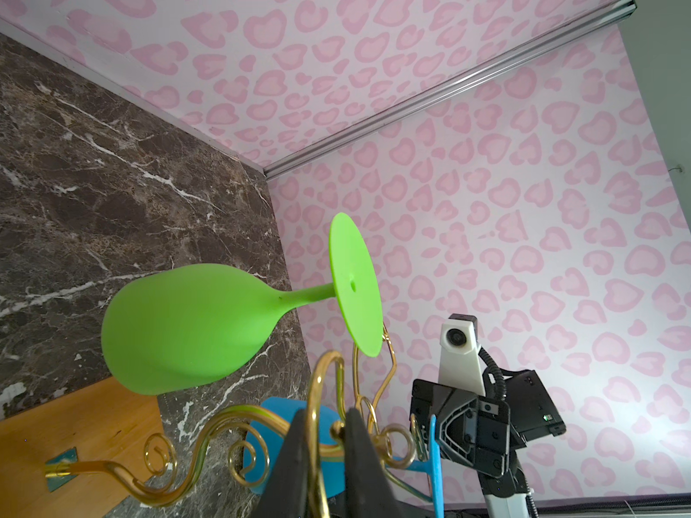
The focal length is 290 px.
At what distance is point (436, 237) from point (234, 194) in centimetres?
54.3

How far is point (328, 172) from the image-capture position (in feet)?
2.951

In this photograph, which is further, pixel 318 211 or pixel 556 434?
pixel 318 211

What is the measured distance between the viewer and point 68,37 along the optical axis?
37.4cm

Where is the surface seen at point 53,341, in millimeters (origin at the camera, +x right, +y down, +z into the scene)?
(-308, 82, 284)

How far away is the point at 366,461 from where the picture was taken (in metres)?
0.071

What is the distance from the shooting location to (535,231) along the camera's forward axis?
76.0cm

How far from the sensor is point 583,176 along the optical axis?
73.3 centimetres

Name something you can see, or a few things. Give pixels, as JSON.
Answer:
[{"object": "green glass", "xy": [190, 327]}]

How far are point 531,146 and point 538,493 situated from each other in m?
0.807

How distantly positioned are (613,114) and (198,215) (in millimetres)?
949

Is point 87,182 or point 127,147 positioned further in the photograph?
point 127,147

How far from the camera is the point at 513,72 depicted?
763 mm

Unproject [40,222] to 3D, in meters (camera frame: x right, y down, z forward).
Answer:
(-0.341, -0.039, 0.300)

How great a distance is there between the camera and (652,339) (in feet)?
2.308

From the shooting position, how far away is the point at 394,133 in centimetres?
84.7

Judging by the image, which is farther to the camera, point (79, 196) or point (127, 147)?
point (127, 147)

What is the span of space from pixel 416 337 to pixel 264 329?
2.377 feet
